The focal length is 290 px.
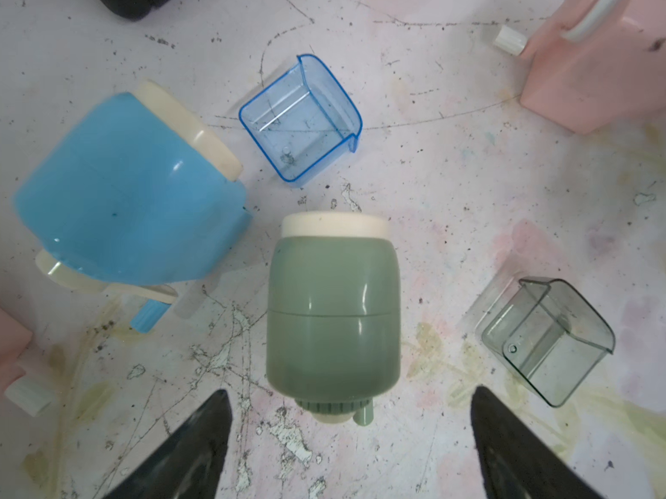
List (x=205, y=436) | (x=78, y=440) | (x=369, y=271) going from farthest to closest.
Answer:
(x=78, y=440) > (x=369, y=271) > (x=205, y=436)

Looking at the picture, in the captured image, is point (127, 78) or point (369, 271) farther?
point (127, 78)

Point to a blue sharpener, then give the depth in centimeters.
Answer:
[124,206], 10.6 centimeters

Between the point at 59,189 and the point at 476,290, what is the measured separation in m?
0.214

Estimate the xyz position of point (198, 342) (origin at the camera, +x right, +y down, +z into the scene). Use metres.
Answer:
(-0.083, 0.053, 0.185)

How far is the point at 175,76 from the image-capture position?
7.55 inches

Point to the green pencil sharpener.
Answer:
(333, 304)

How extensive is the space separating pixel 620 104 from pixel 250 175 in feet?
0.751

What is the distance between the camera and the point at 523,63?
19.8cm

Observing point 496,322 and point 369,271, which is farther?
point 496,322

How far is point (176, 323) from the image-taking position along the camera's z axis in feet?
0.608

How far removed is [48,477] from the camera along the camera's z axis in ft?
0.591

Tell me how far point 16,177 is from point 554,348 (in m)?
0.361

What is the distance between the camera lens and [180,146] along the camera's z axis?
0.110 metres

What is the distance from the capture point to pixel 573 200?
195 millimetres

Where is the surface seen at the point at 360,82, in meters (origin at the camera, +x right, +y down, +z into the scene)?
(0.019, -0.108, 0.195)

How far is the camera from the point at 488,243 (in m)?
0.192

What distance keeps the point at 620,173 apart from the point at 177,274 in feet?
0.976

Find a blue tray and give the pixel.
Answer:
(300, 121)

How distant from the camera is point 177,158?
11.0 centimetres
